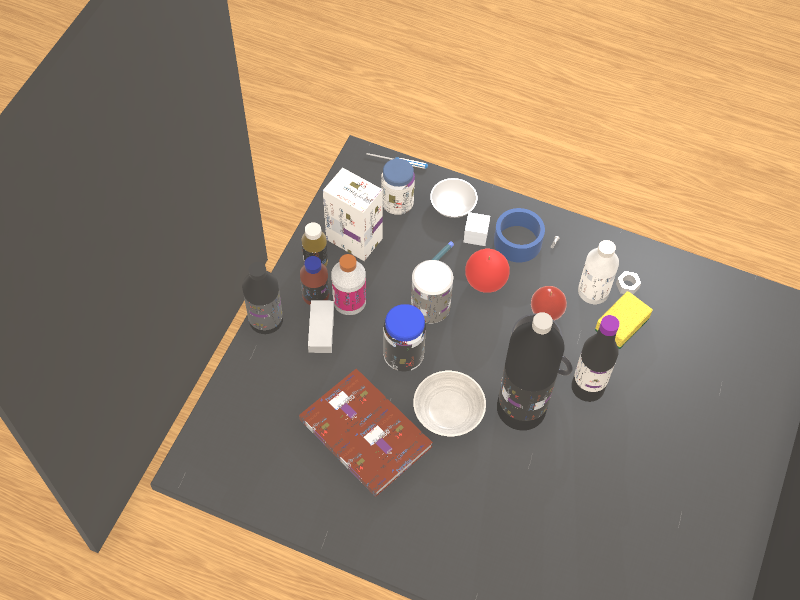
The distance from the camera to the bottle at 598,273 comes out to 2.0m.
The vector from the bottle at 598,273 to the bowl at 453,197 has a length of 0.4m.
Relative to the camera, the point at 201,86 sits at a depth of 2.2m.
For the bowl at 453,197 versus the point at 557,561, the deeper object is the bowl at 453,197.
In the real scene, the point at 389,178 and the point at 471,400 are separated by 0.5m, point to point.
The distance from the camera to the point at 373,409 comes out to 2.0m.
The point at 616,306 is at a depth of 2.1m.
